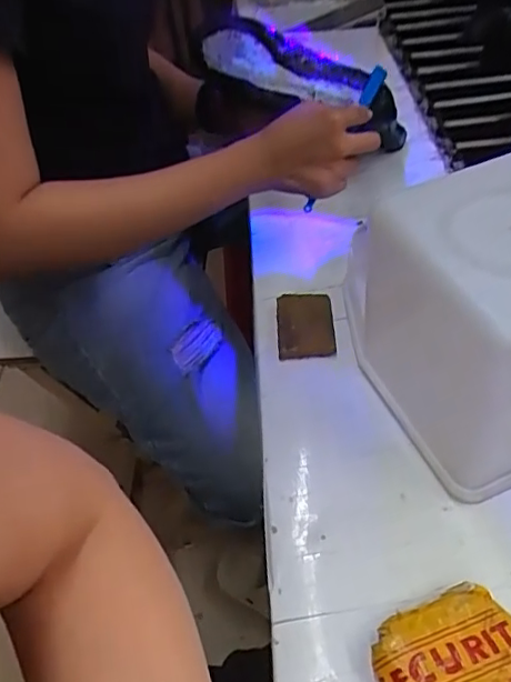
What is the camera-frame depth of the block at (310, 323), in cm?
55.0
